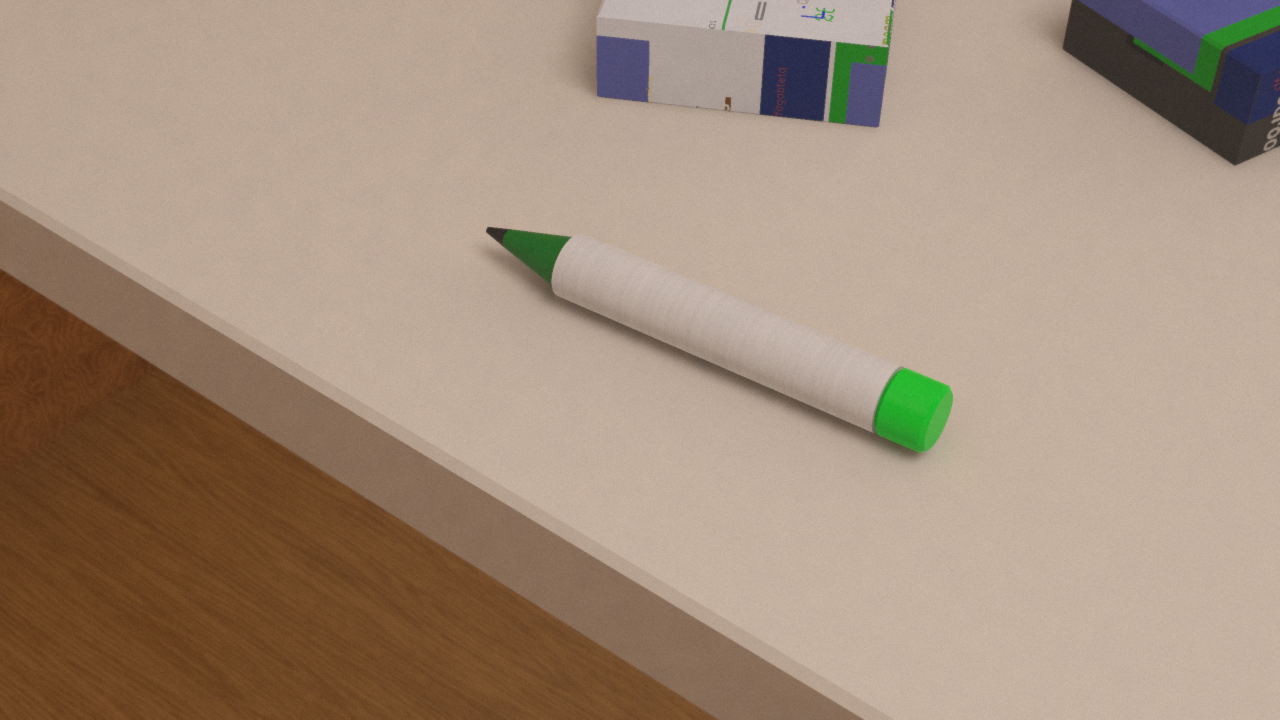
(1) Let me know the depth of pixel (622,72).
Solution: 464 mm
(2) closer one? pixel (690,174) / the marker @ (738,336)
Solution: The marker @ (738,336)
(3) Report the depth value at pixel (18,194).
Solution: 438 mm
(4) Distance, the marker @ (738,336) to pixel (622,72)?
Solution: 110 mm
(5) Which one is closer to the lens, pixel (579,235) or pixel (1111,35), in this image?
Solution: Pixel (579,235)
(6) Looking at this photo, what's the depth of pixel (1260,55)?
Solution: 439 mm
